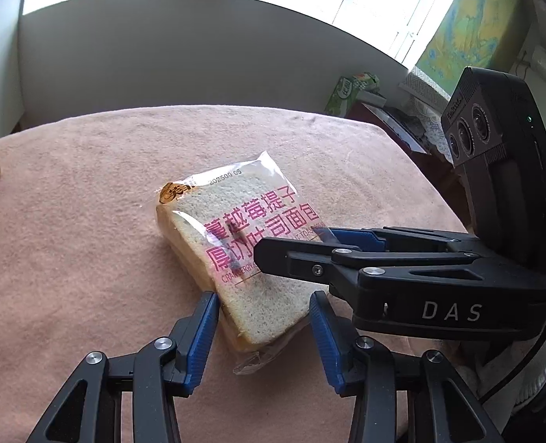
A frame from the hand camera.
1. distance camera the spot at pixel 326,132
35.8 cm
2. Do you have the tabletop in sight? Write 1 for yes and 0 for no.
1
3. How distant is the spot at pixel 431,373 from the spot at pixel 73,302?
18.5 cm
